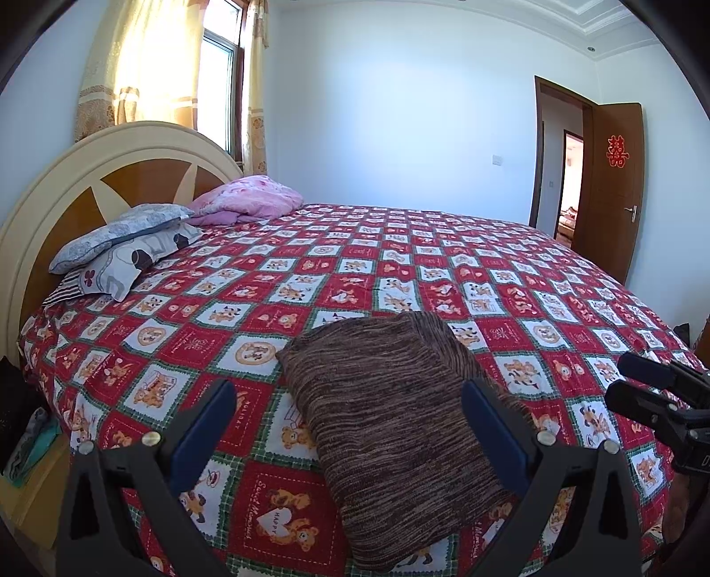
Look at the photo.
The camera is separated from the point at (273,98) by 6ft.
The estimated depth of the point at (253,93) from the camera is 5ft.
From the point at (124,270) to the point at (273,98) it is 8ft.
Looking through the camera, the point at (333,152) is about 7ft away.
